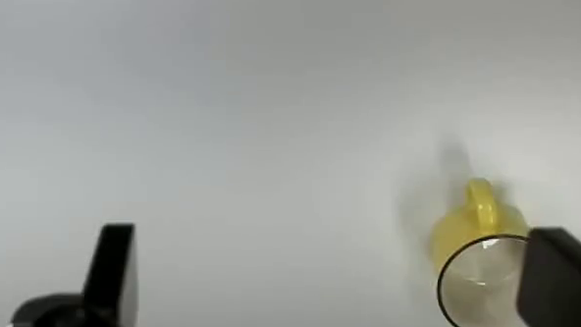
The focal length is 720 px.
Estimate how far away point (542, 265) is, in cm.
15.1
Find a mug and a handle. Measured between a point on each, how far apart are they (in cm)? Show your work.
Mug: at (480, 232), depth ~ 55.6 cm
Handle: at (480, 192), depth ~ 56.9 cm
Difference in the image plane ~ 3.0 cm
Depth difference = 56.9 - 55.6 = 1.3 cm
Total distance = sqrt(difference in the image plane**2 + depth difference**2) = sqrt(3.0**2 + 1.3**2) = 3.3 cm
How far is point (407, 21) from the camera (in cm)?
58.4
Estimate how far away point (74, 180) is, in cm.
69.1
